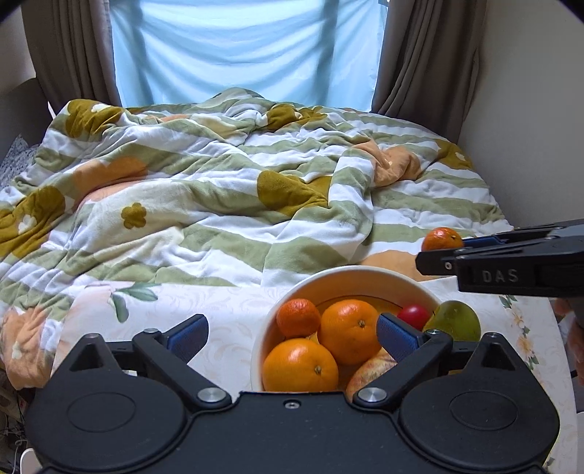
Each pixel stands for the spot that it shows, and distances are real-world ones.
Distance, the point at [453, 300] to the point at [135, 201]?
24.6 inches
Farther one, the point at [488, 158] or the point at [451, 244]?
the point at [488, 158]
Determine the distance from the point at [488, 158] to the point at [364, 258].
33.4 inches
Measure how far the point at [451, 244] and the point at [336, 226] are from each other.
12.7 inches
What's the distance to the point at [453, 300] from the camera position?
7.8 inches
